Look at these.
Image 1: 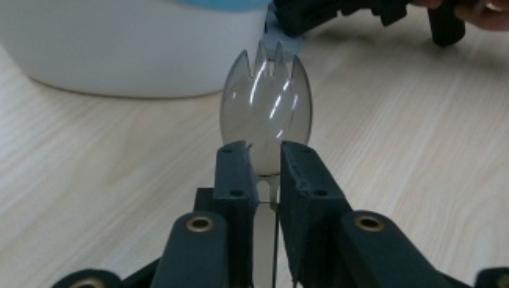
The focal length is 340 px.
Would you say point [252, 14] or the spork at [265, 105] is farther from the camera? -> Point [252, 14]
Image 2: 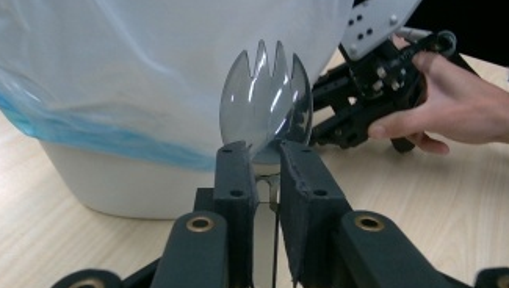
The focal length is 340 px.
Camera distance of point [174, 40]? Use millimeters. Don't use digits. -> One hundred fifty-four millimetres
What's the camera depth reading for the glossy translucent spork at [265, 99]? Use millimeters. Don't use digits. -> One hundred twenty-four millimetres
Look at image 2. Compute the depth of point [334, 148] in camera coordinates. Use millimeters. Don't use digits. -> Three hundred seventy-five millimetres
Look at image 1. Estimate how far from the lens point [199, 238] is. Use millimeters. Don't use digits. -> Sixty-five millimetres
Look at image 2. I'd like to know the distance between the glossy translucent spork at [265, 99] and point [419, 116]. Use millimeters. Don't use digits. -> Two hundred three millimetres
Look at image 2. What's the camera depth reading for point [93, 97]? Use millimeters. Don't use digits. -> One hundred sixty-nine millimetres
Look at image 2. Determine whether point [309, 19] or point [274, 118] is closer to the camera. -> Point [274, 118]
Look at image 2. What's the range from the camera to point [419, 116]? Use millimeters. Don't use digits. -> Two hundred eighty-one millimetres
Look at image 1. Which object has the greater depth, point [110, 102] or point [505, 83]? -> Point [505, 83]
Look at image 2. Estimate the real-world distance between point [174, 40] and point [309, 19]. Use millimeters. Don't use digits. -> Seventy-five millimetres
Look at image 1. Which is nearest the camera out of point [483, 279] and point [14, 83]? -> Point [483, 279]
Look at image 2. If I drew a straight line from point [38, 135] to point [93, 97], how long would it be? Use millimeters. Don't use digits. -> Fifty-four millimetres
